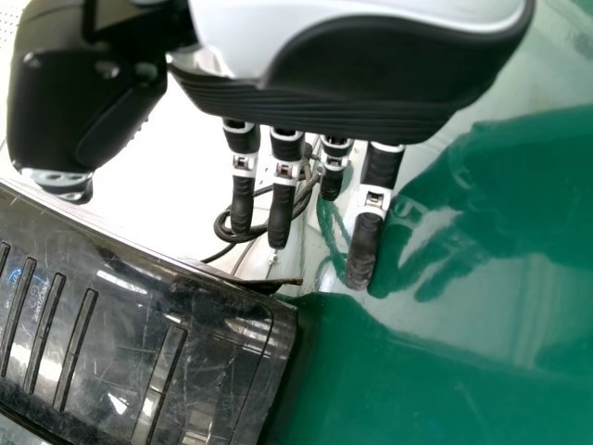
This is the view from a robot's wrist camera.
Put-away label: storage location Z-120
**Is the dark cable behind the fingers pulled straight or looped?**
Looped

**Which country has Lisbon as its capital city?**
Lisbon is the capital of Portugal.

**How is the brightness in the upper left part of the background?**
Very bright, washed out

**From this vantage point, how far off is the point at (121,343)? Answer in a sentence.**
The distance between the lens and the point at (121,343) is 0.085 m.

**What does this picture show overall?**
A black and white robotic hand reaches over a shiny green surface beside a scratched, glossy black object with slots, with a dark cable behind its fingers.

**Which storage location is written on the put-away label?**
The label gives storage location Z-120.

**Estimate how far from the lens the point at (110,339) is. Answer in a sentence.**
The point at (110,339) sits 0.085 m from the camera.

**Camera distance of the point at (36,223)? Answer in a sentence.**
From the lens, the point at (36,223) is about 0.085 m away.

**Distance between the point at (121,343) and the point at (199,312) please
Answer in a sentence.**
The real-world distance between the point at (121,343) and the point at (199,312) is approximately 0.024 m.

